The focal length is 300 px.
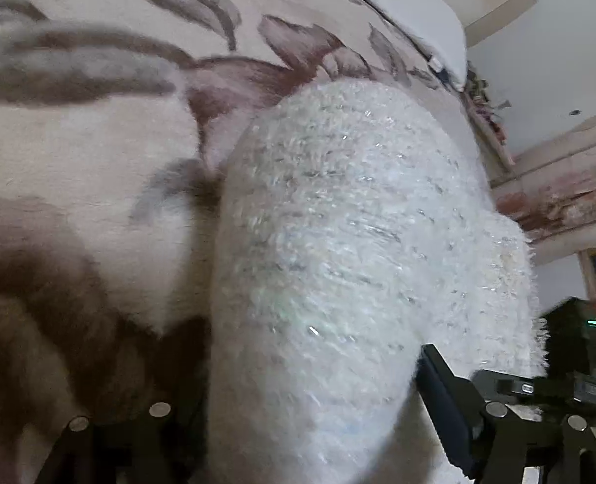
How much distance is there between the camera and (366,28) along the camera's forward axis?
1.598ft

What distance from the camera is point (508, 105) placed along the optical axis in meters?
1.156

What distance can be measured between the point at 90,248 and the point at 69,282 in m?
0.020

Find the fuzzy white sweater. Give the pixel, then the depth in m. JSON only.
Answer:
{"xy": [346, 239], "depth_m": 0.082}

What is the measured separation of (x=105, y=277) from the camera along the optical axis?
127mm

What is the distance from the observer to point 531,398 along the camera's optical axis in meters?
0.133

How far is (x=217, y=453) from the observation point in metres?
0.071

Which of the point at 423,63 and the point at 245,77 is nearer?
the point at 245,77

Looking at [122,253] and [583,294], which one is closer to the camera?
[122,253]

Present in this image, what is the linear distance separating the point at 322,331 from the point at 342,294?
0.011m

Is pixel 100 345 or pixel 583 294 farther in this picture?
pixel 583 294

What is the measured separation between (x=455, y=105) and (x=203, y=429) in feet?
2.964

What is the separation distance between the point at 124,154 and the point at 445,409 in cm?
19.8

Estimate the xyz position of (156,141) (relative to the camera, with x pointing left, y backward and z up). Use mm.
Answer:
(90, -169, 64)

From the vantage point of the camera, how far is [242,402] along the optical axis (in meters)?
0.071

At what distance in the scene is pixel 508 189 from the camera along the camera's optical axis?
1.161 m

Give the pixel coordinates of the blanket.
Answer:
[50,141]

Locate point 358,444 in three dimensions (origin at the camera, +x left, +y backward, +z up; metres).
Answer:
(-0.016, -0.071, -0.058)

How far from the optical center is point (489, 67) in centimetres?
99.7
